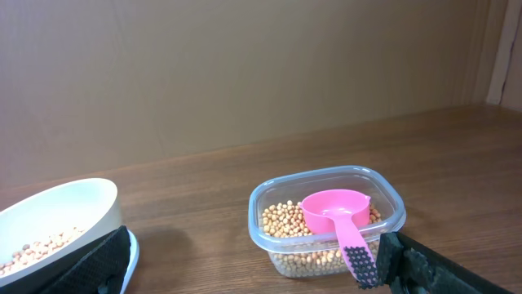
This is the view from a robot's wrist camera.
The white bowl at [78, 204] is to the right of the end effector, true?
no

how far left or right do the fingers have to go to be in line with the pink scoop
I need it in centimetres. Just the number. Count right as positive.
9.3

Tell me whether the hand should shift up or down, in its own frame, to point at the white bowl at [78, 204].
down

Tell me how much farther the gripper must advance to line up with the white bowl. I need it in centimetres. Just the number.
23.2

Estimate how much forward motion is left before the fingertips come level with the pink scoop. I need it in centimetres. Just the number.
18.8

